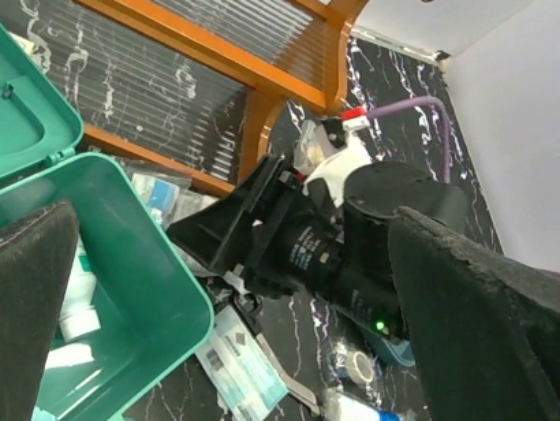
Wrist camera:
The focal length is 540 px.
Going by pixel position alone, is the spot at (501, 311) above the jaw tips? no
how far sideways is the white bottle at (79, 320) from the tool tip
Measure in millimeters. 118 to the left
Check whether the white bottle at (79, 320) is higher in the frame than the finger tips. no
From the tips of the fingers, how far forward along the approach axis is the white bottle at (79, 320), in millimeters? 80
